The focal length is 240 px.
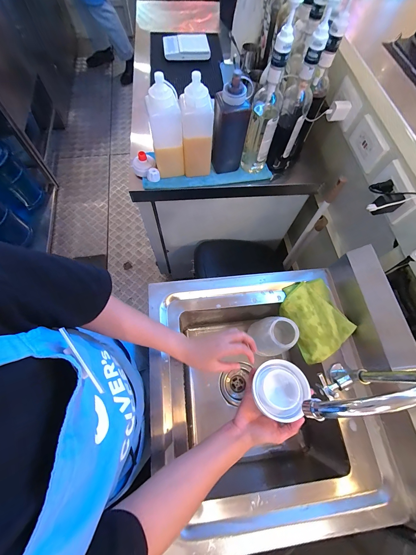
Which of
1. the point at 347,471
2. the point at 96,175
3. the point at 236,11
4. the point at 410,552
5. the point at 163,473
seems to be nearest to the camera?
the point at 163,473

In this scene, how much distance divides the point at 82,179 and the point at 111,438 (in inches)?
74.63

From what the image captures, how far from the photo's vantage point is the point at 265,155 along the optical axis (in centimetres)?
67.0

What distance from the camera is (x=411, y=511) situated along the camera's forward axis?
0.42 m

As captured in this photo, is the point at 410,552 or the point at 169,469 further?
the point at 410,552

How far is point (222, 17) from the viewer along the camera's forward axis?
3.555 feet

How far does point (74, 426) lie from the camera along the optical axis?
0.22 meters

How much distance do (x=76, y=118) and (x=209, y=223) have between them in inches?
73.29

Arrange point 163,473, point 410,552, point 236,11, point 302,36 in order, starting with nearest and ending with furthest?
point 163,473, point 410,552, point 302,36, point 236,11

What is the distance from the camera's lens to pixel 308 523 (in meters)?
0.41

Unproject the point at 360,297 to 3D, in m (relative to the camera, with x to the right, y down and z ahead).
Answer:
(0.369, 0.049, 0.571)

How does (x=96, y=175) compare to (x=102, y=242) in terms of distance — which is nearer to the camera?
(x=102, y=242)

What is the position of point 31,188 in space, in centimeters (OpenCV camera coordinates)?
(-115.5, -58.6, 154.4)

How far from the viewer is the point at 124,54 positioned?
2037 mm

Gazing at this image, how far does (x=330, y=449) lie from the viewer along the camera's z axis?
500 millimetres

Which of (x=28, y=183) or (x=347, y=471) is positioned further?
(x=28, y=183)

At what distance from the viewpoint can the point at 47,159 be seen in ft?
5.35

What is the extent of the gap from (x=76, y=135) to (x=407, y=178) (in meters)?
2.28

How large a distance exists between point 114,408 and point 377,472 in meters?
0.51

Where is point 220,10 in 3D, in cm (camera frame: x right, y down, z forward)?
(5.5, -119.4, 105.5)

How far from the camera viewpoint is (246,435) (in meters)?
0.41

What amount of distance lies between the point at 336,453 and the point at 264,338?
0.870 feet

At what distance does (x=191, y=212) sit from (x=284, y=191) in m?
0.32
